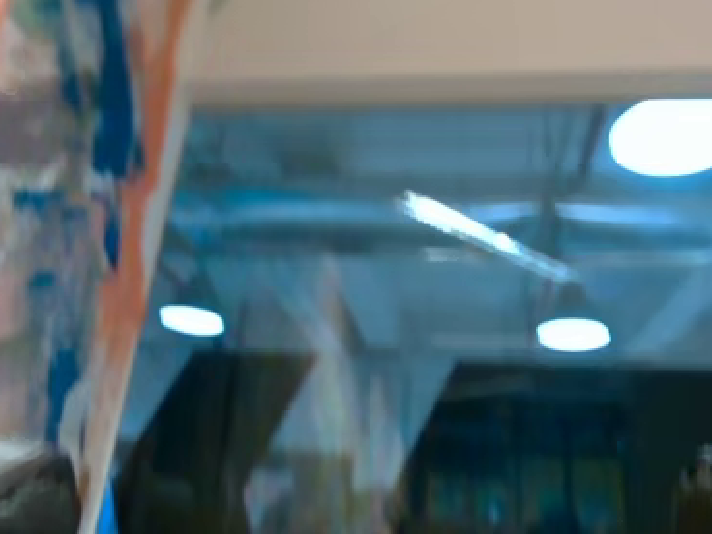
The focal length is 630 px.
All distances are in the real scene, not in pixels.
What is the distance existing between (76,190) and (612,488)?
82.9cm

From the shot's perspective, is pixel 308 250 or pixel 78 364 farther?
pixel 308 250

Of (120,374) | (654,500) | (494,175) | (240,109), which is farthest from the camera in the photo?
(240,109)

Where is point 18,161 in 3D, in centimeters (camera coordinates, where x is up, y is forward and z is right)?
(12.7, 76.1, -40.5)

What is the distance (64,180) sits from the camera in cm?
84.4

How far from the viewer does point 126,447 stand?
94.6 centimetres

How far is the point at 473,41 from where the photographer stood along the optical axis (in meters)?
1.087

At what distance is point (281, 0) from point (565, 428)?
2.947ft

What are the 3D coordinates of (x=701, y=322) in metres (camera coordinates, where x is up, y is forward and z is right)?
(-0.081, 0.909, 0.510)

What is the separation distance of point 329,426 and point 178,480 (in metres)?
0.233

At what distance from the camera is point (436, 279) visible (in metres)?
0.990

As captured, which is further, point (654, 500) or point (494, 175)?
point (494, 175)

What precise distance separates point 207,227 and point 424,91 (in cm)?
44.3

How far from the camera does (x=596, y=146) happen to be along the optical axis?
1050 mm

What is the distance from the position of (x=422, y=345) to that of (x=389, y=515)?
0.246 metres

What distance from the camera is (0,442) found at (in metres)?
0.734

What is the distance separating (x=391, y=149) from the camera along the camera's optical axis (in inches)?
43.45

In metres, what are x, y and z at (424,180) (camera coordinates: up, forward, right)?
(0.147, 1.069, 0.118)

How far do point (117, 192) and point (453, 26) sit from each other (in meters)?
0.635

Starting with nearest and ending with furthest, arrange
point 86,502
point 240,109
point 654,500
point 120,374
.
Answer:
point 654,500 < point 86,502 < point 120,374 < point 240,109

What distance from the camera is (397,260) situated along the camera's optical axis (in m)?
1.013

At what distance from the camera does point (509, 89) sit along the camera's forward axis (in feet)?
3.521

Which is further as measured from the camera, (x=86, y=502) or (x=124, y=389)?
(x=124, y=389)
